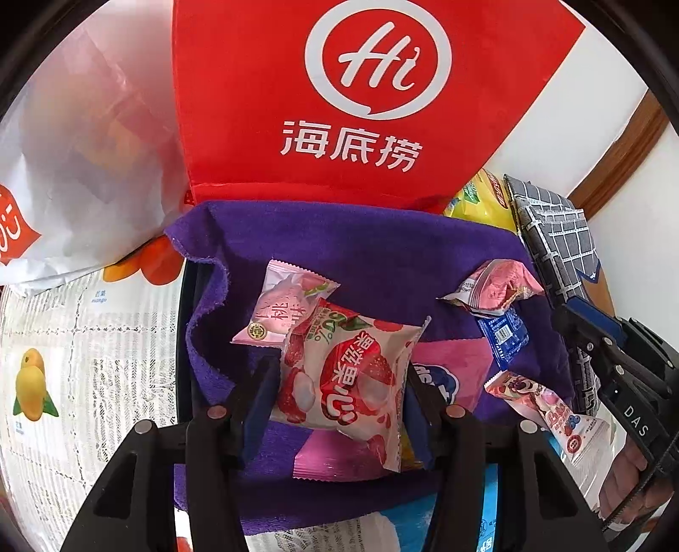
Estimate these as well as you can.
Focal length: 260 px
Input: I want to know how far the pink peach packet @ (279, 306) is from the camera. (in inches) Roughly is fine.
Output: It's roughly 6 inches from the lens.
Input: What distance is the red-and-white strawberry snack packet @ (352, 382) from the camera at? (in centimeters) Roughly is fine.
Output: 10 centimeters.
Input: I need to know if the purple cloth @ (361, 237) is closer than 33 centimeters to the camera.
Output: Yes
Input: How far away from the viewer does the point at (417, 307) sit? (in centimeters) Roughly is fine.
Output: It's roughly 21 centimeters from the lens.
